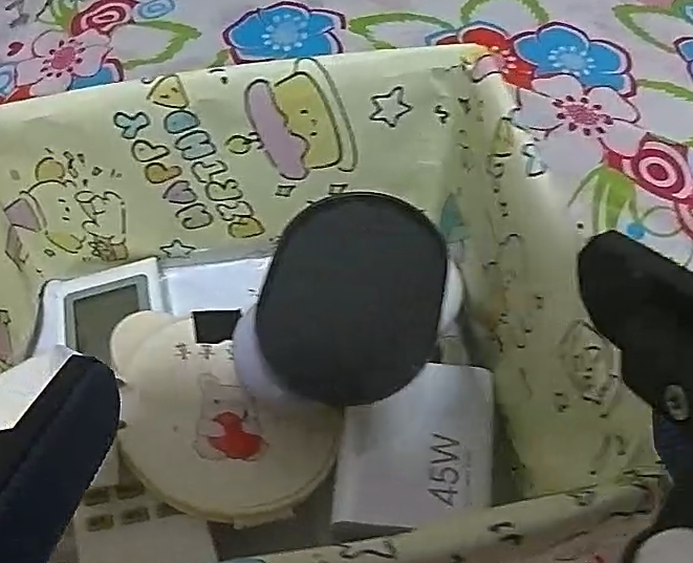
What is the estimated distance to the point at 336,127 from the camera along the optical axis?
0.697ft

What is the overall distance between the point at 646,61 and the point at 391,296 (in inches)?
10.61

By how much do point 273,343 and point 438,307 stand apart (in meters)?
0.051

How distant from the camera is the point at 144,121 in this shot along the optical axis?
0.659 feet

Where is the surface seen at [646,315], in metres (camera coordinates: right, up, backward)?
(0.044, -0.006, -0.089)

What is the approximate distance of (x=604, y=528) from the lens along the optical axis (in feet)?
0.378

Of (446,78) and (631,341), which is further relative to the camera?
(446,78)

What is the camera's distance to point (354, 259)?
20.3 cm

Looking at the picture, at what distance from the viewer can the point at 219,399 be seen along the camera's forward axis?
7.96 inches

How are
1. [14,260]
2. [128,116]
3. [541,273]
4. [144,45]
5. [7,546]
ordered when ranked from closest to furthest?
[7,546], [541,273], [128,116], [14,260], [144,45]

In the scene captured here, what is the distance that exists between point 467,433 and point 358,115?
0.357 feet

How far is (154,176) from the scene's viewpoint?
0.713 feet

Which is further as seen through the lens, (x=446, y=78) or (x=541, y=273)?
(x=446, y=78)

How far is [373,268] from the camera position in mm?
202

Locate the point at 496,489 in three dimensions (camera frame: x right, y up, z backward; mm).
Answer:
(45, -65, -187)

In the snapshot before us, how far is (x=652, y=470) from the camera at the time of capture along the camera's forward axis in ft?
0.387

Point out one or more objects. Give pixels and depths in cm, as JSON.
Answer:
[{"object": "round cream bear-print case", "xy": [218, 432], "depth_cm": 19.5}, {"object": "pale yellow cartoon-print fabric bin", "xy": [208, 159], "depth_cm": 21.8}, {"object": "screen", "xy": [98, 311], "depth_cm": 23.1}]

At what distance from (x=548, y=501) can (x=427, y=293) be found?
0.298ft
